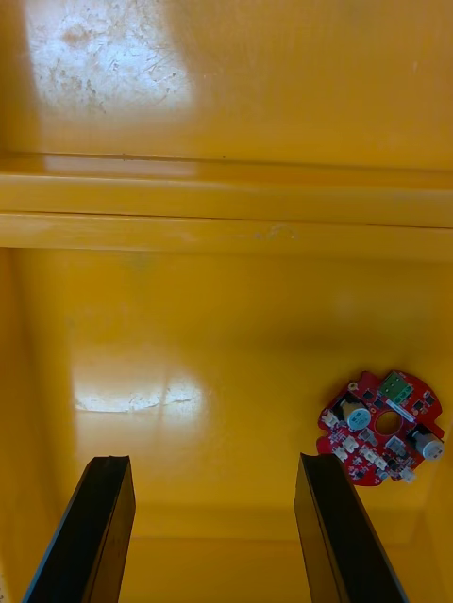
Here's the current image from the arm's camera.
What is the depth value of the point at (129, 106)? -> 193 mm.
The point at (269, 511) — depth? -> 299 mm.
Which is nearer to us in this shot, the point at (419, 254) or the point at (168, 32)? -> The point at (419, 254).
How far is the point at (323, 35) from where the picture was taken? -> 180 mm.
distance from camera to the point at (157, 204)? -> 149 mm.
